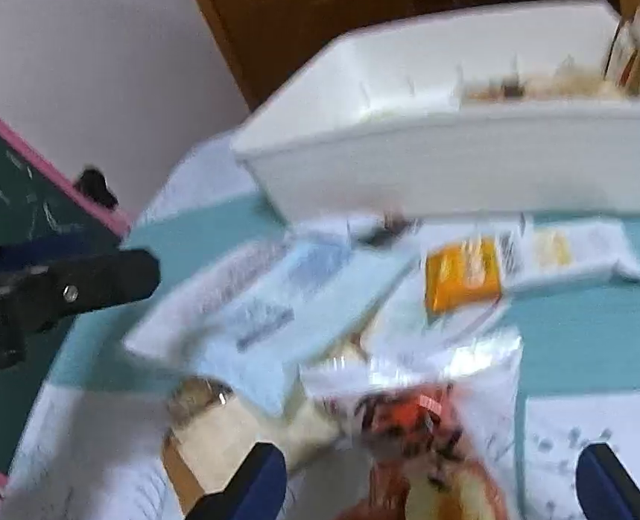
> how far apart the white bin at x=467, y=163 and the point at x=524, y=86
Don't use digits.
One hundred twenty-seven millimetres.
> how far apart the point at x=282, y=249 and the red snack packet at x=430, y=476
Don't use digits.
One hundred ninety-three millimetres.
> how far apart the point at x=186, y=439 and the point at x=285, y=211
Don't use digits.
Two hundred millimetres.
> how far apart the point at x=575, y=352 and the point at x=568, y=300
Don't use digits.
Thirty-five millimetres.
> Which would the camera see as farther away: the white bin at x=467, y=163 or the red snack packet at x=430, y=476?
The white bin.
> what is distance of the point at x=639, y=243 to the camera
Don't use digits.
Two hundred twenty-three millimetres.
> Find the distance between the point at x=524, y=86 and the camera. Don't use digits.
Three hundred twenty-five millimetres.
